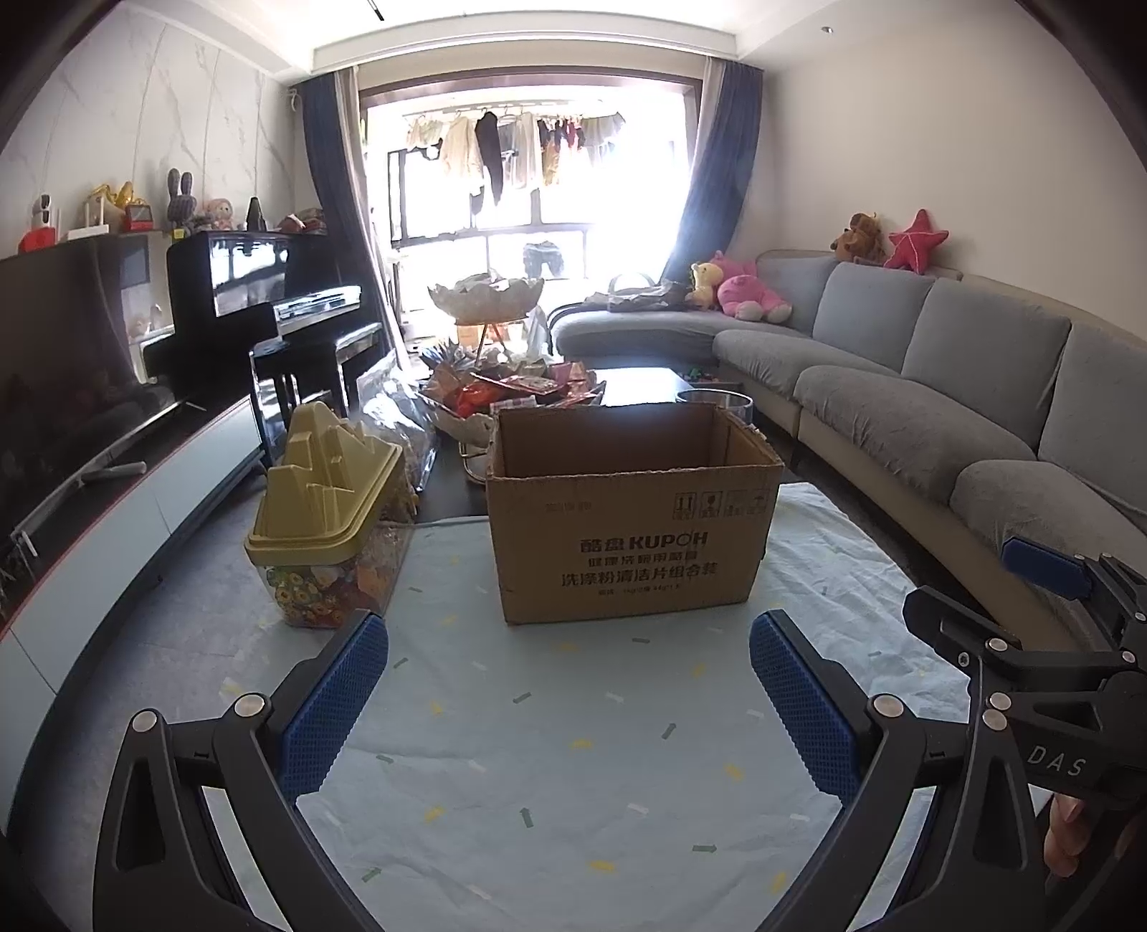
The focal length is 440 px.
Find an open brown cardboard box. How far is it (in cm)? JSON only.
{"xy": [631, 530], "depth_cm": 33.3}
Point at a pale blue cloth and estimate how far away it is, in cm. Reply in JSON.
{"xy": [544, 746], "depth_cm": 27.2}
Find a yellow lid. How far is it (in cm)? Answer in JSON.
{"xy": [322, 517], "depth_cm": 33.0}
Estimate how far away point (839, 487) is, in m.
1.346
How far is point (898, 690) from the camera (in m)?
0.269
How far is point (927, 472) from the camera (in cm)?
75.6
